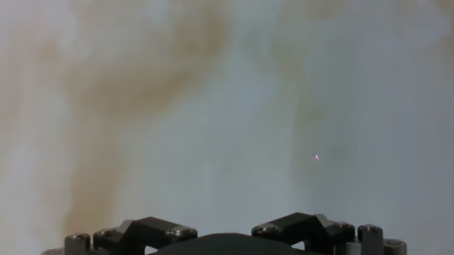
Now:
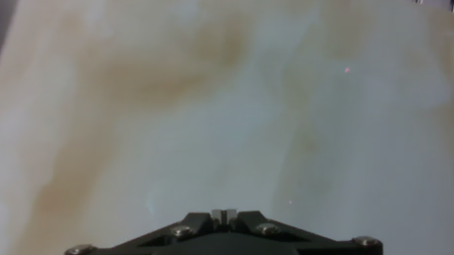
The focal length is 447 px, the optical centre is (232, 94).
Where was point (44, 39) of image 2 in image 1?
[29, 73]
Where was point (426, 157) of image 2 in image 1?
[439, 95]
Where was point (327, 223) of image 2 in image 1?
[351, 186]
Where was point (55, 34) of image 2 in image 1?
[38, 66]
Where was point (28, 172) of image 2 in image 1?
[49, 204]
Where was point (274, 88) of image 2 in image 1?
[266, 65]
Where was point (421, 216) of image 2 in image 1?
[447, 156]
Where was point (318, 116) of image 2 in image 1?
[317, 81]
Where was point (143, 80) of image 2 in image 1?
[134, 90]
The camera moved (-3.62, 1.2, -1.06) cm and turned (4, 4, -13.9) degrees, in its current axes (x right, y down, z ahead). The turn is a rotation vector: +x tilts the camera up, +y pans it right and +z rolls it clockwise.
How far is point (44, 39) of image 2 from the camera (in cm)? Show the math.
Match in image 1: (29, 73)
Lens distortion: small
Corrected for the turn = (29, 73) rotated by (-4, -4, 13.9) degrees = (-1, 50)
Disparity in x = -1 - 44 = -45 px
Pixels from centre = -1 - 232 = -233 px
Depth = (focal length · move right - pixels from centre · move ahead) / disparity = (447 · (-3.62) - (-233) · (-1.06)) / (-45) = (-1618.14 - 246.98) / (-45) = -1865.12 / (-45) = 41.4 cm
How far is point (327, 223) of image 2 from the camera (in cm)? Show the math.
Match in image 1: (351, 186)
Lens distortion: small
Corrected for the turn = (351, 186) rotated by (-4, -4, 13.9) degrees = (291, 240)
Disparity in x = 291 - 327 = -36 px
Pixels from centre = 291 - 232 = 59 px
Depth = (focal length · move right - pixels from centre · move ahead) / disparity = (447 · (-3.62) - 59 · (-1.06)) / (-36) = (-1618.14 - (-62.54)) / (-36) = -1555.6 / (-36) = 43.2 cm
